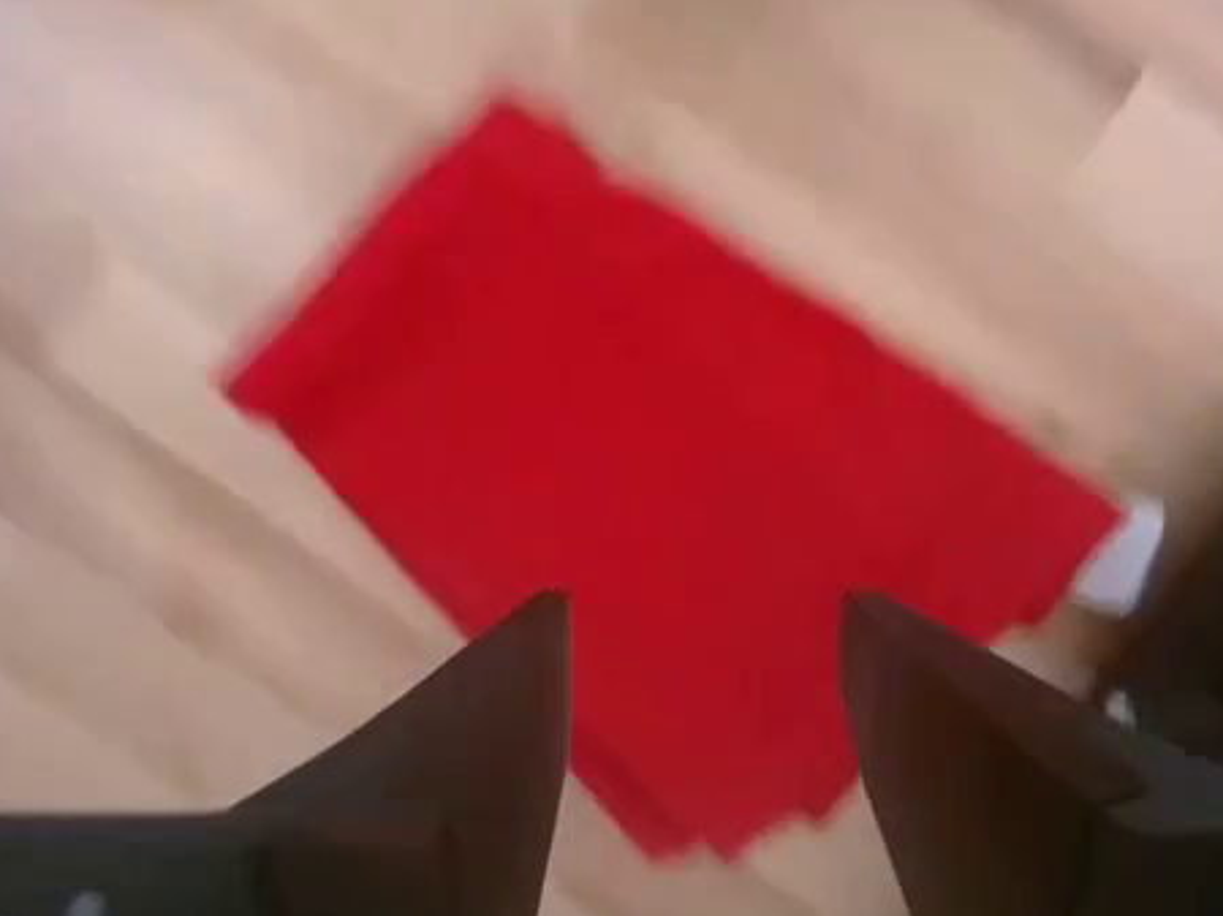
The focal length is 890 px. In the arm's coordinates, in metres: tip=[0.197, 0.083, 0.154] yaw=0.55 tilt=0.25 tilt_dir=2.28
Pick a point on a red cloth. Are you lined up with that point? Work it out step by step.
Red cloth: at (669, 490)
Going straight down, the gripper lands at: (690, 471)
Error right in the picture ≈ -0.006 m
Error up in the picture ≈ -0.007 m
Picture right, in the arm's axes = (cos(yaw), sin(yaw)) = (cos(0.55), sin(0.55)) = (0.853, 0.523)
Picture up, in the arm's axes = (-sin(yaw), cos(yaw)) = (-0.523, 0.853)
Move = error right * picture right + error up * picture up = -0.006 * (0.853, 0.523) + (-0.007) * (-0.523, 0.853) = (-0.001, -0.009) m
New position = tip + move = (0.197, 0.083) + (-0.001, -0.009) = (0.196, 0.074) m
Distance to move = sqrt((-0.001)^2 + (-0.009)^2) = 0.009 m
Lined up (within 0.02 m)? 0.009 < 0.02, so yes
